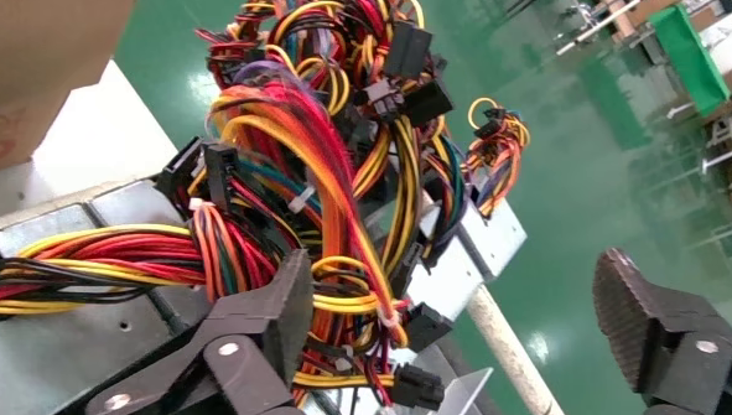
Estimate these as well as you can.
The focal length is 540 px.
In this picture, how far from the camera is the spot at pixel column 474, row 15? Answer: Looks like 3.181m.
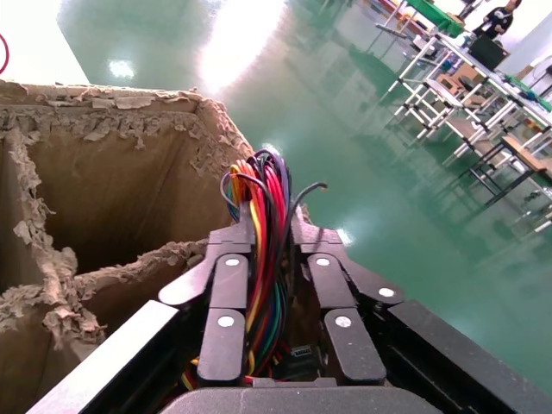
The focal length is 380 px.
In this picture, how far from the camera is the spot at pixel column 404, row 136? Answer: Looks like 3.351m.
